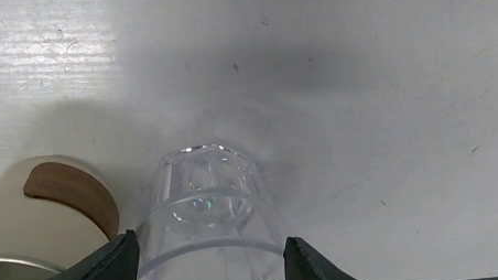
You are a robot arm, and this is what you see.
(1) would 1 centimetre of forward travel leave the gripper short of the tan cup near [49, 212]
Return a boolean.
Solution: true
(2) Lateral offset, tool tip to the tan cup? (Unit: centimeters) Just the number. Count right as positive.
Solution: -6.9
